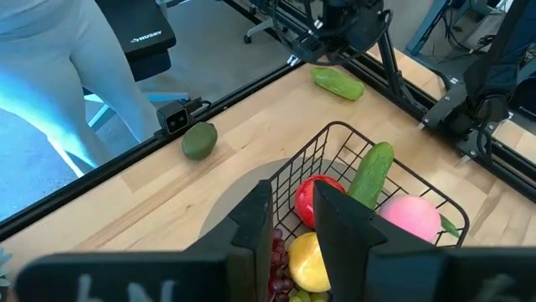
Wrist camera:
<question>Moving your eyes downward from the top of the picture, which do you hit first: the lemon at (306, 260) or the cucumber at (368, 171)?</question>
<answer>The cucumber.</answer>
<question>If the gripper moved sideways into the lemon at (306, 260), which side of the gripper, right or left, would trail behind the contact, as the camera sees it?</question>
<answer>Left.</answer>
